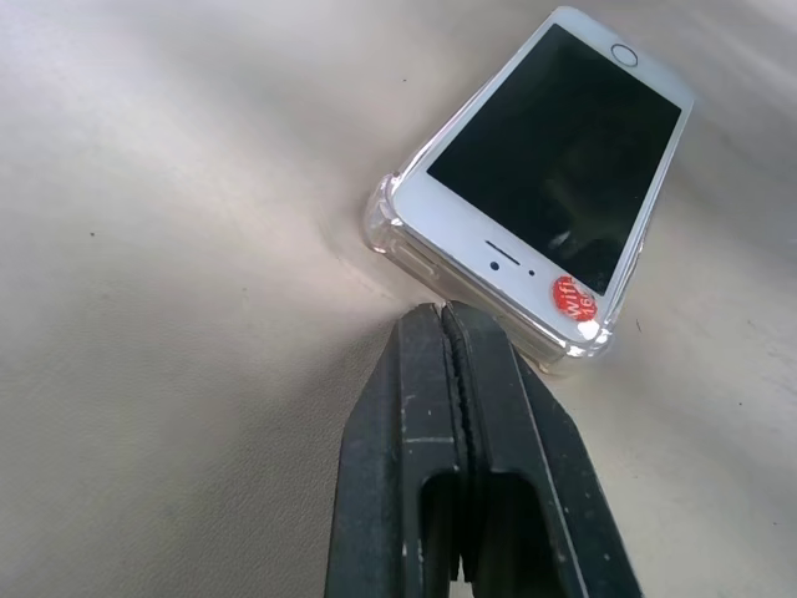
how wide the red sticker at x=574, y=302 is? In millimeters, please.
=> 11 millimeters
